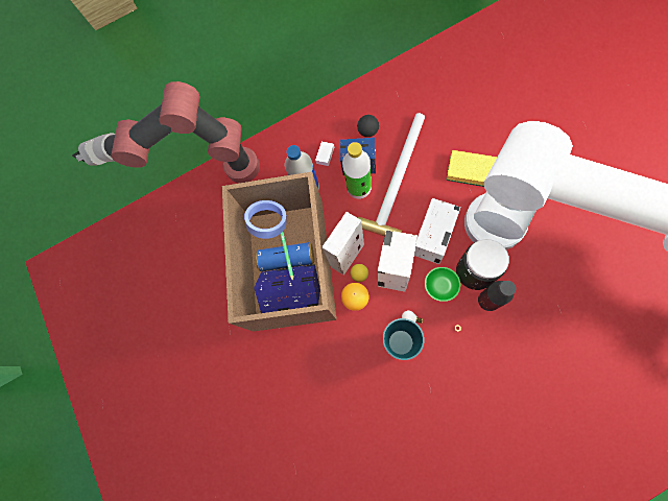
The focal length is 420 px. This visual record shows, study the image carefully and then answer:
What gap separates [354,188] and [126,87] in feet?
5.168

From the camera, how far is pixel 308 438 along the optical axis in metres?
0.903

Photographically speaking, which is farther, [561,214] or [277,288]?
[561,214]

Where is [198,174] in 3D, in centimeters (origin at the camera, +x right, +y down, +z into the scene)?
(-36.4, -20.4, 111.7)

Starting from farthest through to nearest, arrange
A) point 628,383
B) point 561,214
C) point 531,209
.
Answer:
1. point 561,214
2. point 628,383
3. point 531,209

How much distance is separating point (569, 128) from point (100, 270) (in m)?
1.244

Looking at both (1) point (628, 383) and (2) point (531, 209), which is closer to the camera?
(2) point (531, 209)

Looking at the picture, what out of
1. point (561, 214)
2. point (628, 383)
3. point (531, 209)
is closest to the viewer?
point (531, 209)

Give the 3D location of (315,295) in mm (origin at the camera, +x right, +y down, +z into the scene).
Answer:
(-38, 96, 875)

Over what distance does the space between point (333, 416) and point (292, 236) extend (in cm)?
43.2

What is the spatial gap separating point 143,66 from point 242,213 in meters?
1.473

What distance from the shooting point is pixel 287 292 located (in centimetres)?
87.4

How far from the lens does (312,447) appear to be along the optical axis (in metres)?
0.897

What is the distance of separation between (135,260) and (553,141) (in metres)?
0.975

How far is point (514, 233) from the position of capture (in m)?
0.852

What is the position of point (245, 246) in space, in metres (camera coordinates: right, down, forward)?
(-0.210, -0.009, 0.986)

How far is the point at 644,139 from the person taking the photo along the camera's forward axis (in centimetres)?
101.4

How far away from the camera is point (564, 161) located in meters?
0.696

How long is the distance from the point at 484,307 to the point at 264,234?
0.513 m

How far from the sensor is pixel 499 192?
29.34 inches

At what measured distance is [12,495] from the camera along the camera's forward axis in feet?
4.973

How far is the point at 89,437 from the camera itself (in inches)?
37.49

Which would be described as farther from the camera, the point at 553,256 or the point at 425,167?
the point at 425,167
